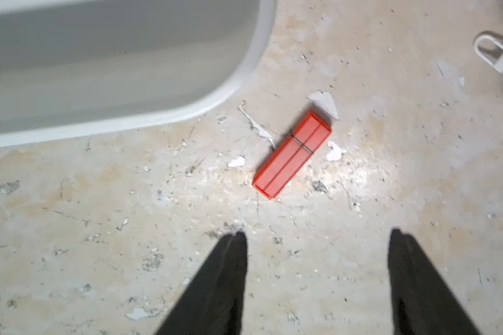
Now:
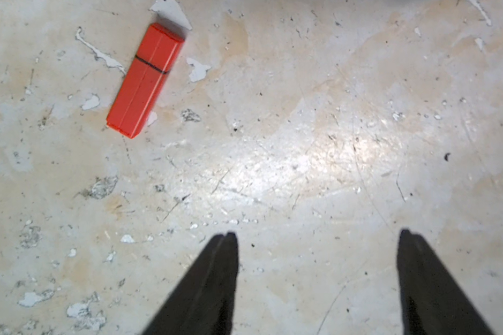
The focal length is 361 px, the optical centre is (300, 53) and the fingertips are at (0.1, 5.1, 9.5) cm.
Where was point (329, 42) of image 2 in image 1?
[449, 149]
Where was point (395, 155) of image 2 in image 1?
[482, 247]
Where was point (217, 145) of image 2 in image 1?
[336, 214]
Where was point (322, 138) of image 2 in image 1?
[425, 224]
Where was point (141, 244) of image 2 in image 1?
[249, 284]
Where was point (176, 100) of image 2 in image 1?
[311, 172]
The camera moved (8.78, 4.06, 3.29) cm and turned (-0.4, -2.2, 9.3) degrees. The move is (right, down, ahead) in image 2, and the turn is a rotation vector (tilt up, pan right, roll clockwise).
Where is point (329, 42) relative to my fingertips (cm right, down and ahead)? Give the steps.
Same point in image 1: (449, 149)
Lens distortion: small
Without the rotation = (449, 149) rotated by (0.4, 2.2, -9.3) degrees = (479, 121)
Parallax in x = 479 - 329 = 150 px
Pixels from centre = 479 - 300 = 179 px
Depth = (focal length × move right - pixels from centre × move ahead) / parallax = (361 × 8.78 - 179 × 3.29) / 150 = (3169.58 - 588.91) / 150 = 2580.67 / 150 = 17.2 cm
Right of the camera = (x - centre x) × depth / focal length = (329 - 300) × 17.2 / 361 = 1.4 cm
Down from the camera = (y - centre y) × depth / focal length = (42 - 53) × 17.2 / 361 = -0.5 cm
Offset = (right, down, depth) - fingertips = (1.4, -0.5, 17.2) - (0.1, 5.1, 9.5) = (1.3, -5.6, 7.7) cm
Between the fingers? no
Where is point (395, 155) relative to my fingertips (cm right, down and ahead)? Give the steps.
Same point in image 1: (482, 247)
Lens distortion: small
Without the rotation = (482, 247) rotated by (0.4, 2.2, -9.3) degrees = (529, 214)
Parallax in x = 529 - 395 = 134 px
Pixels from centre = 529 - 300 = 229 px
Depth = (focal length × move right - pixels from centre × move ahead) / parallax = (361 × 8.78 - 229 × 3.29) / 134 = (3169.58 - 753.41) / 134 = 2416.17 / 134 = 18.0 cm
Right of the camera ≈ 4.8 cm
Down from the camera ≈ 4.8 cm
Offset = (right, down, depth) - fingertips = (4.8, 4.8, 18.0) - (0.1, 5.1, 9.5) = (4.7, -0.3, 8.5) cm
Between the fingers? no
